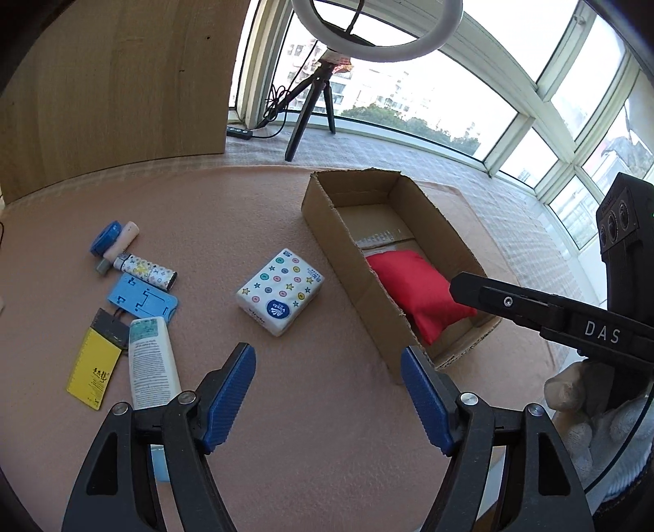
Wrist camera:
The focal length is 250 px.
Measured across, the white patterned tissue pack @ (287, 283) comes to 5.5 cm.
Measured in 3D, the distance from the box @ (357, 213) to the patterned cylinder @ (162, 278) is 27.6 cm.
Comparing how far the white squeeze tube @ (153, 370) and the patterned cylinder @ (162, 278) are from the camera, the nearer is the white squeeze tube.
